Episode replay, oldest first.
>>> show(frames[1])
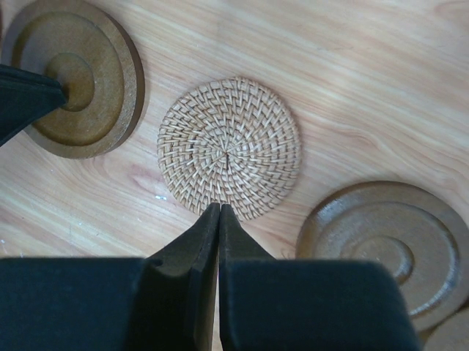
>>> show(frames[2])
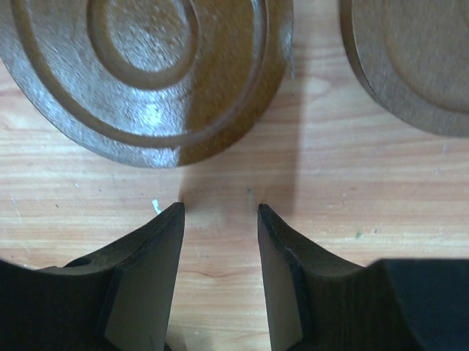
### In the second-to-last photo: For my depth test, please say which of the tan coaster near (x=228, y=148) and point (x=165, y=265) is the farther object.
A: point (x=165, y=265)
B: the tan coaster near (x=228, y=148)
B

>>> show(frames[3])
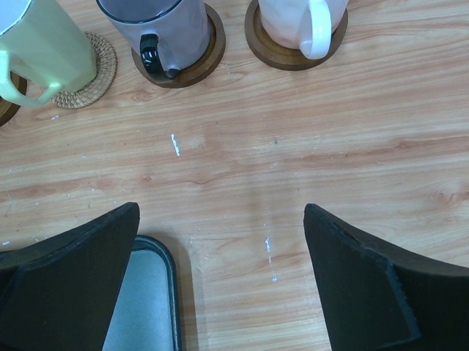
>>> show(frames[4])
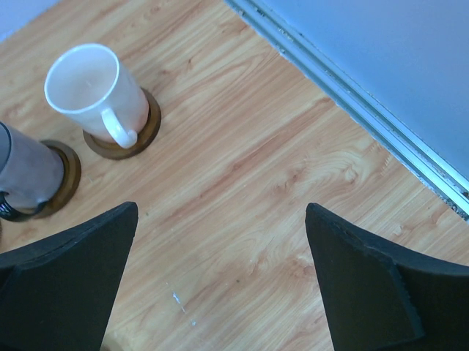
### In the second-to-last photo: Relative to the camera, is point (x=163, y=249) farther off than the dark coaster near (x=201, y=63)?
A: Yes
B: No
B

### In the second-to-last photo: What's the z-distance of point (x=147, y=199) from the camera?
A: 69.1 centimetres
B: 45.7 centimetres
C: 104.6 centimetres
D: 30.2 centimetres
D

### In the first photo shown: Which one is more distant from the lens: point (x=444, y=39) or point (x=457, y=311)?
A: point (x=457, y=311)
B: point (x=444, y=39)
A

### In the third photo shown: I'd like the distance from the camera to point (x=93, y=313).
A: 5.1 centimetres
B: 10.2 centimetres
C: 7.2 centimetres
B

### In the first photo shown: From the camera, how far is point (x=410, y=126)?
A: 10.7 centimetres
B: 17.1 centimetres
B

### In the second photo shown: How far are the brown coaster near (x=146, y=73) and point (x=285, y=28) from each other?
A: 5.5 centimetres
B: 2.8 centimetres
A

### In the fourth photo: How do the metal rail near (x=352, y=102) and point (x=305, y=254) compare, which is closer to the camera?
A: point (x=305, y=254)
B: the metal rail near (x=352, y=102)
A

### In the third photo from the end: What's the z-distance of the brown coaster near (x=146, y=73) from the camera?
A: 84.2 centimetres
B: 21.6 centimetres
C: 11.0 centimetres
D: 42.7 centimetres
C

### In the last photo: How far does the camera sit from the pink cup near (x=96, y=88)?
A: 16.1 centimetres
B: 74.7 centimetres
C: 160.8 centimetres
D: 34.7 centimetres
D

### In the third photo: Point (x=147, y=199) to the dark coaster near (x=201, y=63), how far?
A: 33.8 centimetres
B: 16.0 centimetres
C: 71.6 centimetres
B

